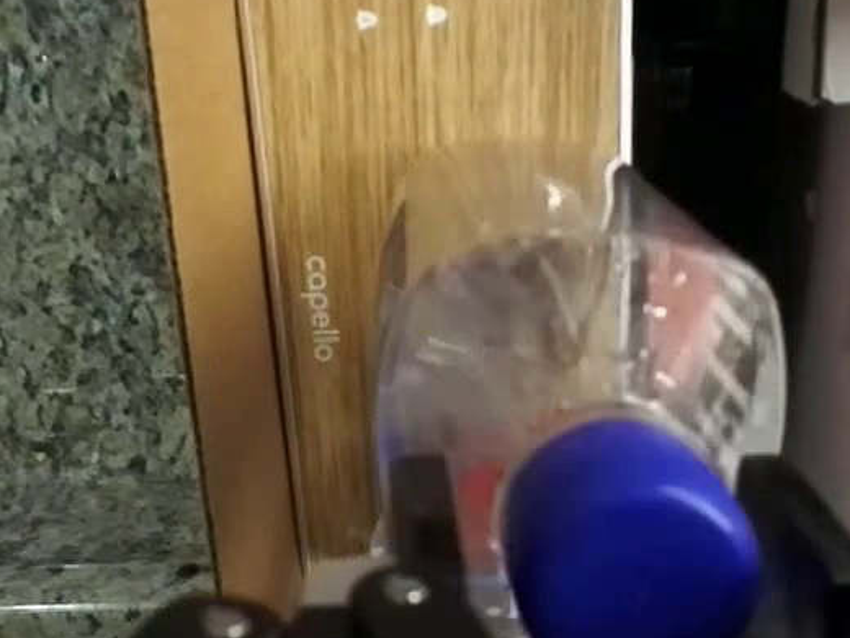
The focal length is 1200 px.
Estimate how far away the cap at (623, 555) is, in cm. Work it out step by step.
Real size: about 3.0 cm
Opposite edges: (519, 607), (734, 500)
Size in pixels = sqrt((734 - 519)^2 + (607 - 500)^2) = 240 px
Distance = focal length * real size / size in pixels = 1200 * 3.0 / 240 = 15.0 cm
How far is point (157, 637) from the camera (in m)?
0.12
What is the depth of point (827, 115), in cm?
34.3
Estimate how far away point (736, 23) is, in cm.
34.4
